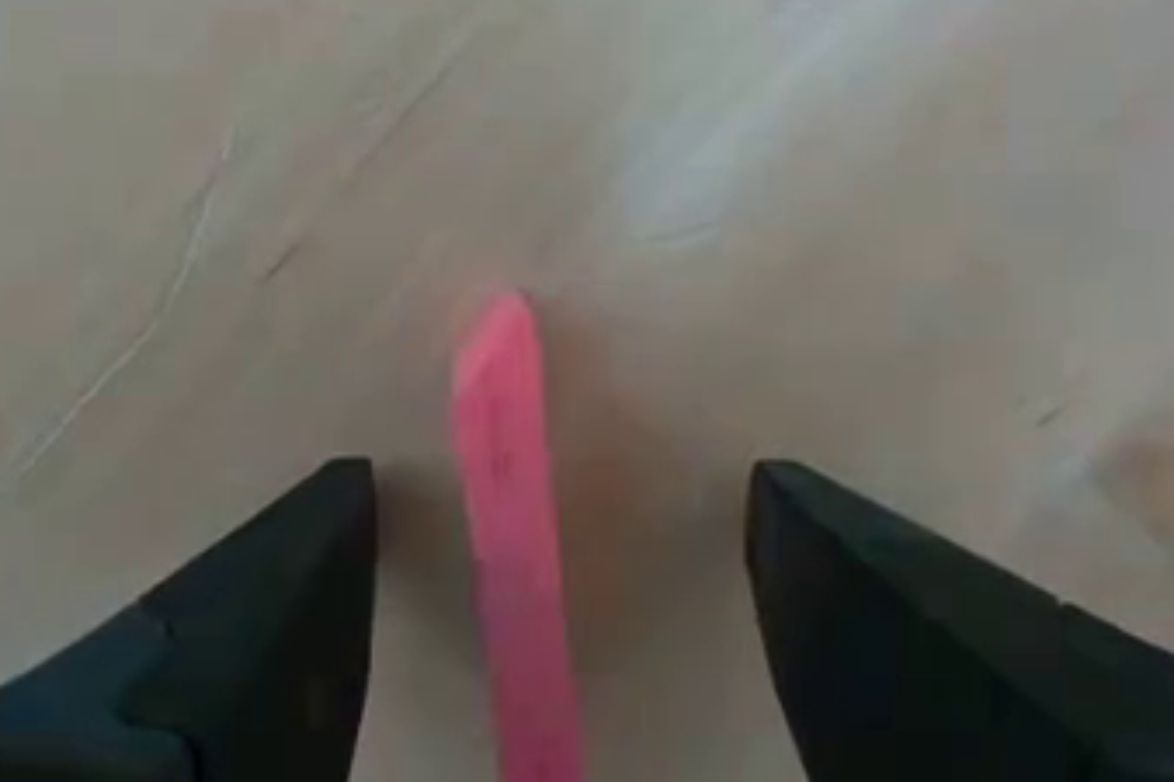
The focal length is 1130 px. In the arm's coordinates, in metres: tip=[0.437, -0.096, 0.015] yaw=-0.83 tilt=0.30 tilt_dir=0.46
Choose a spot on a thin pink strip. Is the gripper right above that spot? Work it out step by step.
Thin pink strip: at (515, 585)
Where the gripper would land: (564, 505)
Gap right in the image ~ -0.007 m
Gap up in the image ~ -0.003 m
Image right, in the arm's axes = (cos(yaw), sin(yaw)) = (cos(-0.83), sin(-0.83)) = (0.675, -0.738)
Image up, in the arm's axes = (-sin(yaw), cos(yaw)) = (0.738, 0.675)
Move = gap right * image right + gap up * image up = -0.007 * (0.675, -0.738) + (-0.003) * (0.738, 0.675) = (-0.007, 0.003) m
Target = tip + move = (0.437, -0.096) + (-0.007, 0.003) = (0.430, -0.093) m
Length of the move = sqrt((-0.007)**2 + 0.003**2) = 0.008 m
Lined up (within 0.02 m)? 0.008 < 0.02, so yes
